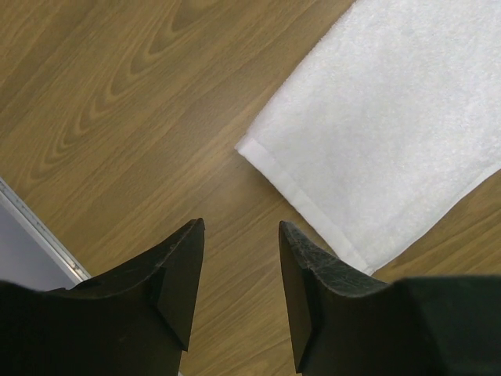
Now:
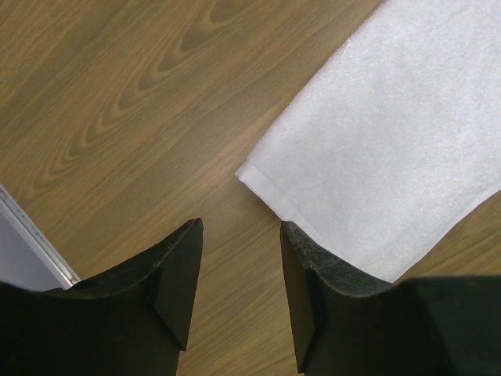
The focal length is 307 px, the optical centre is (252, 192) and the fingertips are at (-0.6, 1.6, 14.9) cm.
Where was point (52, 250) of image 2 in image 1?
[54, 239]
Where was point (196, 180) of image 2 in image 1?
[194, 164]
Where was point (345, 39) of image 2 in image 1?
[350, 4]
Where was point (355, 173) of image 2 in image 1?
[358, 147]
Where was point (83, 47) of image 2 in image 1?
[71, 30]
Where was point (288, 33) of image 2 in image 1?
[283, 7]
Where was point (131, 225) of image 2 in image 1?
[130, 213]
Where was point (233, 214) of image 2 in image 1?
[232, 198]
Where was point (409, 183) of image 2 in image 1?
[414, 157]
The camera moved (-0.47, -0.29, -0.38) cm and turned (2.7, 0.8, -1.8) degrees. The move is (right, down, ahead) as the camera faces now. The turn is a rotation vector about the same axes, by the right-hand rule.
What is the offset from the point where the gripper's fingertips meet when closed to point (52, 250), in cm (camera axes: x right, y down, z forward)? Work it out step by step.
Match in image 1: (54, 239)
Lens distortion: small
With the camera's turn undone = (54, 239) rotated by (-2.7, -0.8, 1.8) degrees = (45, 248)
Parallax in x = 45 - 52 = -7 px, too small to triangulate
Depth ≈ 30.5 cm
Right of the camera ≈ -20.1 cm
Down from the camera ≈ 5.8 cm
Offset = (right, down, depth) - fingertips = (-20.1, 5.8, 30.5) - (-0.6, 1.6, 14.9) = (-19.5, 4.2, 15.6) cm
Between the fingers? no
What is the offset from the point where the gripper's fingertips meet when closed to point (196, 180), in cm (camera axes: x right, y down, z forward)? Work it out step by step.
Match in image 1: (194, 164)
Lens distortion: small
With the camera's turn undone = (194, 164) rotated by (-2.7, -0.8, 1.8) degrees = (190, 177)
Parallax in x = 190 - 196 = -6 px, too small to triangulate
Depth ≈ 28.0 cm
Right of the camera = (x - centre x) × depth / focal length = (196 - 252) × 28.0 / 307 = -5.1 cm
Down from the camera = (y - centre y) × depth / focal length = (180 - 192) × 28.0 / 307 = -1.1 cm
Offset = (right, down, depth) - fingertips = (-5.1, -1.1, 28.0) - (-0.6, 1.6, 14.9) = (-4.5, -2.7, 13.1) cm
Between the fingers? no
